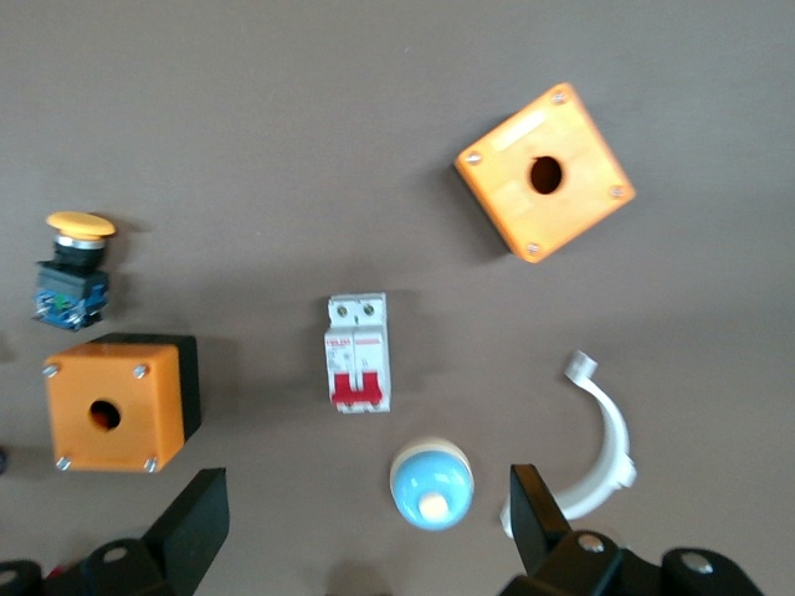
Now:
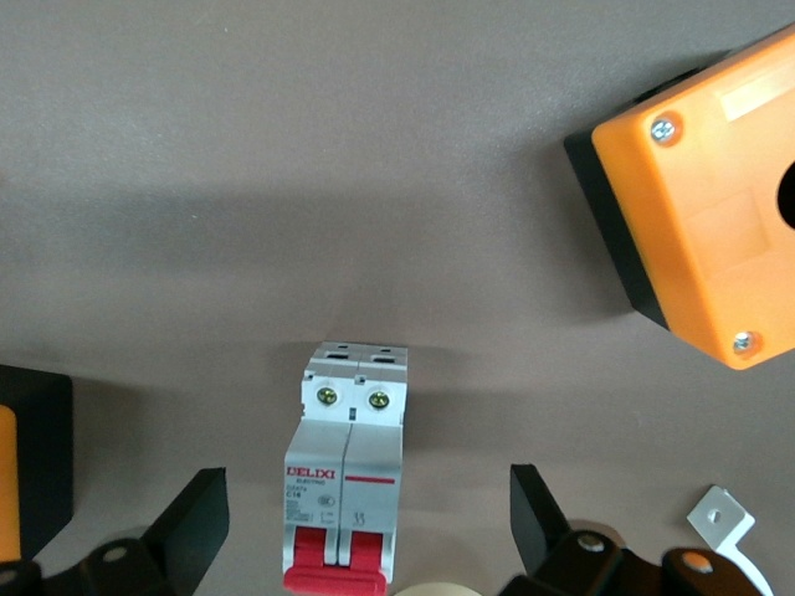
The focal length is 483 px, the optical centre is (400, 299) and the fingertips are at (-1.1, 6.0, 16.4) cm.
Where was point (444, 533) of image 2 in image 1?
[423, 405]
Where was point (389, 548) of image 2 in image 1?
[381, 379]
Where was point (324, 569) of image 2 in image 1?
[351, 393]
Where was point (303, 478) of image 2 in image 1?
[335, 347]
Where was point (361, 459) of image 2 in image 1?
[362, 333]
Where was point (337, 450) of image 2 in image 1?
[349, 331]
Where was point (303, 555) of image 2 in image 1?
[340, 387]
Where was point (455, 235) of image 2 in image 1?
[401, 226]
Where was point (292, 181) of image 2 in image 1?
[309, 207]
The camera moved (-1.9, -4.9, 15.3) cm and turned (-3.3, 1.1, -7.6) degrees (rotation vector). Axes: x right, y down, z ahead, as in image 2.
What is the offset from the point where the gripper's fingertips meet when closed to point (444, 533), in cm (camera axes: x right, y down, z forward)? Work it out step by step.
In image 1: (423, 405)
Lens distortion: small
Without the rotation = (423, 405) rotated by (3.3, -1.1, 7.6) degrees = (401, 378)
Parallax in y = 378 - 533 = -155 px
Pixels from centre = 378 - 299 = 79 px
Depth = (focal length * move down - pixels from centre * move ahead) / parallax = (483 * (-4.9) - 79 * 15.3) / (-155) = (-2366.7 - 1208.7) / (-155) = -3575.4 / (-155) = 23.1 cm
Right of the camera = (x - centre x) * depth / focal length = (444 - 400) * 23.1 / 483 = 2.1 cm
Down from the camera = (y - centre y) * depth / focal length = (533 - 299) * 23.1 / 483 = 11.2 cm
From the fingertips = (right, down, depth) - fingertips = (2.1, 11.2, 23.1) - (-1.1, 6.0, 16.4) = (3.2, 5.2, 6.7) cm
Between the fingers? no
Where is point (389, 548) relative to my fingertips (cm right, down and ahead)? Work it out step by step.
In image 1: (381, 379)
Lens distortion: small
Without the rotation = (381, 379) rotated by (3.3, -1.1, 7.6) degrees = (363, 347)
Parallax in y = 347 - 548 = -201 px
Pixels from centre = 347 - 299 = 48 px
Depth = (focal length * move down - pixels from centre * move ahead) / parallax = (483 * (-4.9) - 48 * 15.3) / (-201) = (-2366.7 - 734.4) / (-201) = -3101.1 / (-201) = 15.4 cm
Right of the camera = (x - centre x) * depth / focal length = (389 - 400) * 15.4 / 483 = -0.4 cm
Down from the camera = (y - centre y) * depth / focal length = (548 - 299) * 15.4 / 483 = 7.9 cm
From the fingertips = (right, down, depth) - fingertips = (-0.4, 7.9, 15.4) - (-1.1, 6.0, 16.4) = (0.7, 1.9, -1.0) cm
Between the fingers? no
